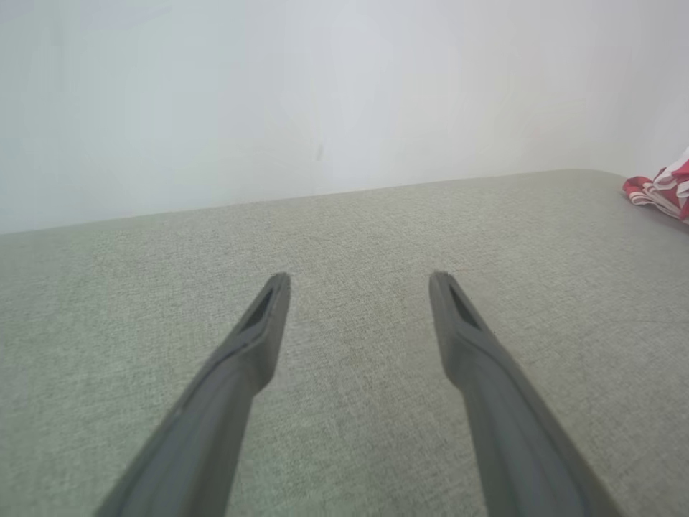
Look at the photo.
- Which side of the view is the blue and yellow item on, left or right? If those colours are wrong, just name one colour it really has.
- Red
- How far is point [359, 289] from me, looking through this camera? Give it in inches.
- I'd estimate 8.3 inches.
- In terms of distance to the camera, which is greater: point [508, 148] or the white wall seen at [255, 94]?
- I think point [508, 148].
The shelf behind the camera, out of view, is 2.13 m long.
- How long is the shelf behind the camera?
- The shelf behind the camera is 2.13 m long.
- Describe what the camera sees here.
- Two dark grey gripper fingers reach in from the bottom over a wide, flat, grey-green surface with a fine texture. A plain pale wall or panel stands behind it. A piece of red and white material, possibly cloth, is partly visible at the right edge.
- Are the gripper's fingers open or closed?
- Open, with a gap between them
